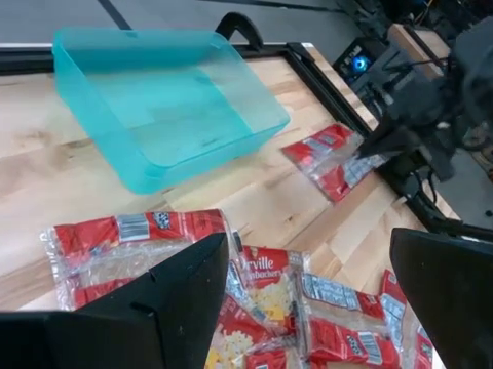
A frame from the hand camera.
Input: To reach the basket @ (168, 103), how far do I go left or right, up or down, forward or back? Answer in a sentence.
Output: To touch the basket, the robot must shift its gripper 167 mm to the left, 8 mm up and 389 mm forward.
